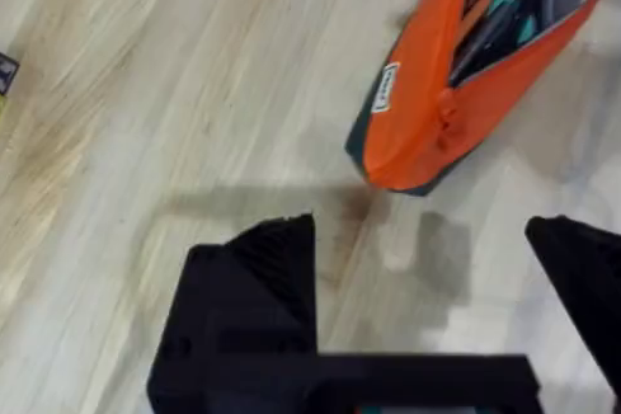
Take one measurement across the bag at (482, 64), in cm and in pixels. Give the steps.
Actual size: about 9.5 cm
Edges: (414, 11), (522, 96)
Apparent size = sqrt((522 - 414)^2 + (96 - 11)^2) = 137 px
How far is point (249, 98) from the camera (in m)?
0.379
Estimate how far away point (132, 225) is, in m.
0.365
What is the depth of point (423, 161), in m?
0.318
